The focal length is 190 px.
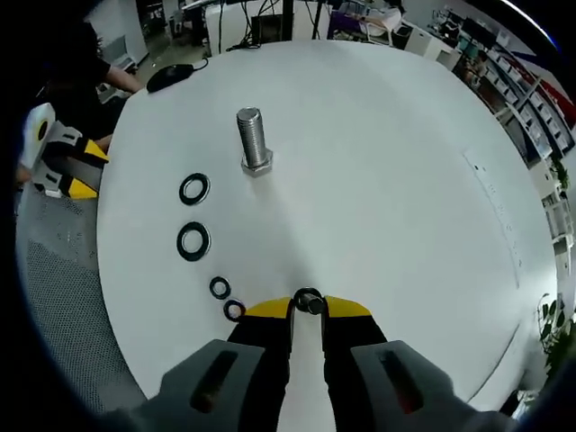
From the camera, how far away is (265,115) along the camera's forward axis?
210mm

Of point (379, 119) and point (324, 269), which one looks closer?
point (324, 269)

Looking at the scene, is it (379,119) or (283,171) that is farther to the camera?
(379,119)

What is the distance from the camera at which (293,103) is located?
22.3 cm

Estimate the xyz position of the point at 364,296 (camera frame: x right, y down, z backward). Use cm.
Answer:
(5.5, 6.9, -14.4)

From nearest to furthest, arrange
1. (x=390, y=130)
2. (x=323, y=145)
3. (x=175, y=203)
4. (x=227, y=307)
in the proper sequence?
(x=227, y=307)
(x=175, y=203)
(x=323, y=145)
(x=390, y=130)

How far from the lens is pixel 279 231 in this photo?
0.160 metres

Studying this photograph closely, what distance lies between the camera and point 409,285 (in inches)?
5.83

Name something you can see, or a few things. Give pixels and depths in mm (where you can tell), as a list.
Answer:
- white desk [378,180]: 186 mm
- small washer [309,301]
- stud [253,139]: 140 mm

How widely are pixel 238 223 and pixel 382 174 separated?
155 millimetres

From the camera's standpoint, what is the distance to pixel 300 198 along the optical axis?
0.172 metres

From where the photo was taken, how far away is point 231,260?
0.486 feet

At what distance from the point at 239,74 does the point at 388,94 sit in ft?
0.857

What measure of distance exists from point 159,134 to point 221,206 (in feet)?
0.554

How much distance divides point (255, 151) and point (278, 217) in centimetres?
6.1

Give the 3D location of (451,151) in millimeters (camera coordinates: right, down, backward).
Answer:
(244, -101, -222)

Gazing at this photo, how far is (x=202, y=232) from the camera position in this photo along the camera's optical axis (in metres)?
0.154

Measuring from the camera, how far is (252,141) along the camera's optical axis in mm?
142
